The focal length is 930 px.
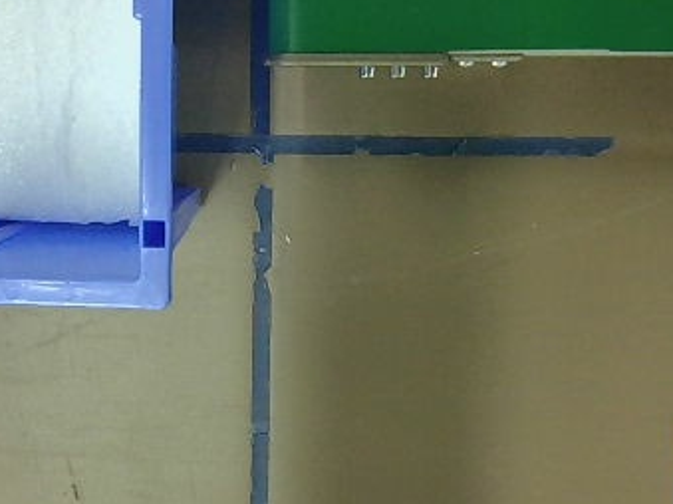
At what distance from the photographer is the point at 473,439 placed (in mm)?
526

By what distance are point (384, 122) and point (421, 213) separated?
0.053 meters

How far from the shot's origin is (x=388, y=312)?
50.8cm

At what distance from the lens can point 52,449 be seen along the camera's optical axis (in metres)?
0.510

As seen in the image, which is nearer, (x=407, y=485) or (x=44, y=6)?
(x=44, y=6)

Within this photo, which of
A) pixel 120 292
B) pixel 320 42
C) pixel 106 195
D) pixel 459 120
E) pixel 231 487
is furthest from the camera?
pixel 231 487

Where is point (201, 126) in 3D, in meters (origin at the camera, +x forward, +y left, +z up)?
(0.480, 0.070, 0.066)

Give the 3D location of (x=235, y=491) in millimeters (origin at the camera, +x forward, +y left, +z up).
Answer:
(522, 57, -135)

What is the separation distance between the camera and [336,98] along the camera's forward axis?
0.482 m

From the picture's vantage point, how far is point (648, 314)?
518 millimetres

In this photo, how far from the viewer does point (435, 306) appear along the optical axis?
0.509 meters

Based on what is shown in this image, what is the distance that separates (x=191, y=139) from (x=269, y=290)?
0.091m

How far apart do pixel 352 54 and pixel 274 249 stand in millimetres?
124

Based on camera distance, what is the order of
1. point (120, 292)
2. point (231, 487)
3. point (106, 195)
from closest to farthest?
1. point (120, 292)
2. point (106, 195)
3. point (231, 487)

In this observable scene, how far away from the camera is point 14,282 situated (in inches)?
13.71

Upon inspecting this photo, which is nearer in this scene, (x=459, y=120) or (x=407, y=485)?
(x=459, y=120)

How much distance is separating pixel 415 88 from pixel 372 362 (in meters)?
0.150

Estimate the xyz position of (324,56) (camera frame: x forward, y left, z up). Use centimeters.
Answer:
(41.7, 0.5, 8.8)

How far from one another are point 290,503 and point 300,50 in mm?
258

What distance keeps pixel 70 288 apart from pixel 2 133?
13.5cm

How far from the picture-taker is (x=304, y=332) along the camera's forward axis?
0.507 metres

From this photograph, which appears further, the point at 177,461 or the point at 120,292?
the point at 177,461

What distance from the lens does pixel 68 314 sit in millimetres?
496
